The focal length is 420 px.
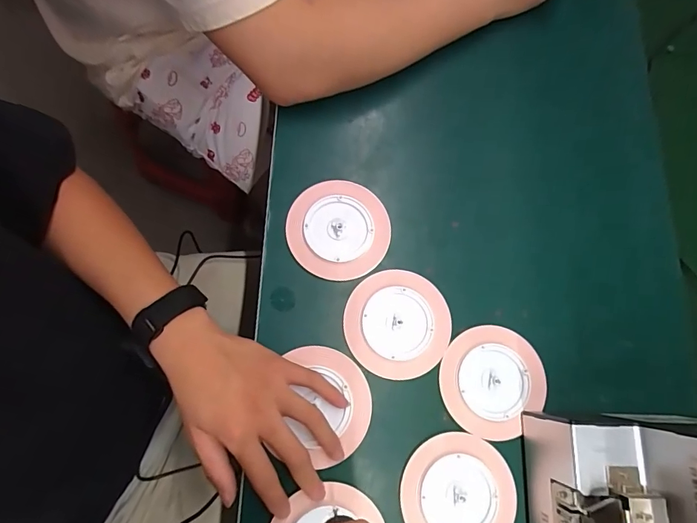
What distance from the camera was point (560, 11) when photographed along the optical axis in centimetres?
52.6

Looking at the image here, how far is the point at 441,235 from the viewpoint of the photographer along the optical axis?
16.98 inches

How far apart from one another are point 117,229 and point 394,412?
308mm

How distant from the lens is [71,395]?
12.33 inches

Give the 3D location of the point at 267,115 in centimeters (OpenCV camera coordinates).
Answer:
(-12.3, -22.1, 63.6)

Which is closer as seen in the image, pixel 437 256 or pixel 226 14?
pixel 226 14

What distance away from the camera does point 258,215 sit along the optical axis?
1.04 m

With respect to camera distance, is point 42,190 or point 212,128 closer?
point 42,190

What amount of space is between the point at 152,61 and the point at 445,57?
41.1 cm

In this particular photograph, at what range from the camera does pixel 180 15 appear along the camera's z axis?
37.3cm

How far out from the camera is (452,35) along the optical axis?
46.8 centimetres

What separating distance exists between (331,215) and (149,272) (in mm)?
178

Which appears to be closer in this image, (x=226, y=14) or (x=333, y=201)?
(x=226, y=14)

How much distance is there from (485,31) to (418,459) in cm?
46.3

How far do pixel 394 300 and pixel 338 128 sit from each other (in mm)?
195

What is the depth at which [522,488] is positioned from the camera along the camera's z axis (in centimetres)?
37.6

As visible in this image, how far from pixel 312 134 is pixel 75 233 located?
0.24m

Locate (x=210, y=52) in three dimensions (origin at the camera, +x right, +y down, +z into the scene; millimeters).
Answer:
(-207, -313, 631)

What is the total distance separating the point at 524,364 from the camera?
400 mm

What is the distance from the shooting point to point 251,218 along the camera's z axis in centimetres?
106.2

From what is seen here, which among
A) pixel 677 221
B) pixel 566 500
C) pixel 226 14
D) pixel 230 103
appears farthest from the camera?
pixel 230 103

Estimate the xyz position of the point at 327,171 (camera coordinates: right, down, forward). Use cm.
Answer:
(-2.2, -9.2, 43.0)

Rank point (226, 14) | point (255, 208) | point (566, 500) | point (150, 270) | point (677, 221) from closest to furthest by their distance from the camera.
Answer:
point (566, 500)
point (226, 14)
point (150, 270)
point (677, 221)
point (255, 208)
